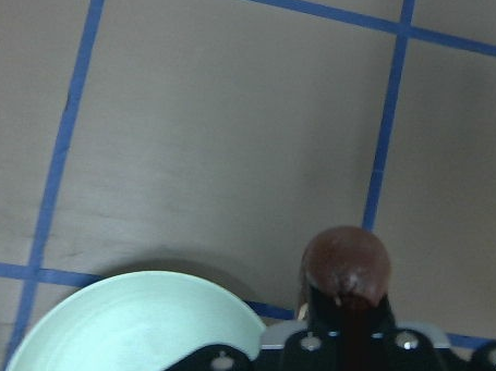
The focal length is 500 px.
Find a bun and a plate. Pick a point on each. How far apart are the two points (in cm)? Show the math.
Bun: at (345, 262), depth ≈ 15.5 cm
Plate: at (132, 325), depth ≈ 37.4 cm
Difference across the image ≈ 17.9 cm
Depth difference = 37.4 - 15.5 = 21.9 cm
Total distance = sqrt(difference across the image^2 + depth difference^2) = sqrt(17.9^2 + 21.9^2) = 28.3 cm
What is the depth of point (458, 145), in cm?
41.8
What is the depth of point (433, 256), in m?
0.41
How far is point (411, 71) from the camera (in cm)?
41.6
